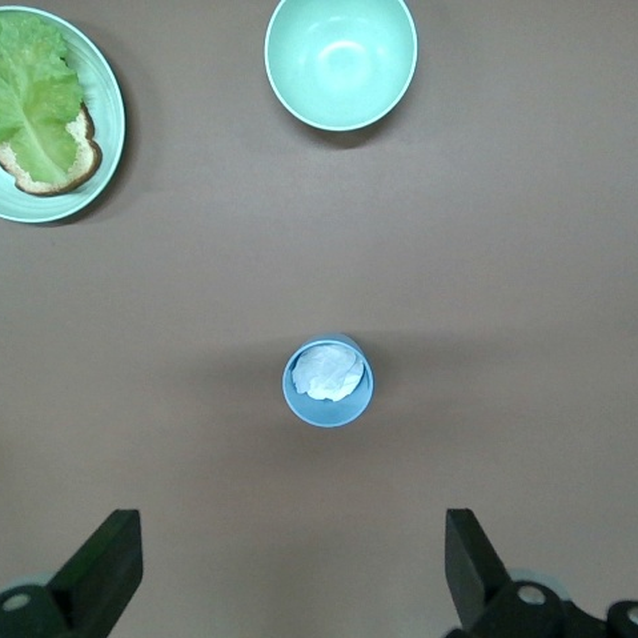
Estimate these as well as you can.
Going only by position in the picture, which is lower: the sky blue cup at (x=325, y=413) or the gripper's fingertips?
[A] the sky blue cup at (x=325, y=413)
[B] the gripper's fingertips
B
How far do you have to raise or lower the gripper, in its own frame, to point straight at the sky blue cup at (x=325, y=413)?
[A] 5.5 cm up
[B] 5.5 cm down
B
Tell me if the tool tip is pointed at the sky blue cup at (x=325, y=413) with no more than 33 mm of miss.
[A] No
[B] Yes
A
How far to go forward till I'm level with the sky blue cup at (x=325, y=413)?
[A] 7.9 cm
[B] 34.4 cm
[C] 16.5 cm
B
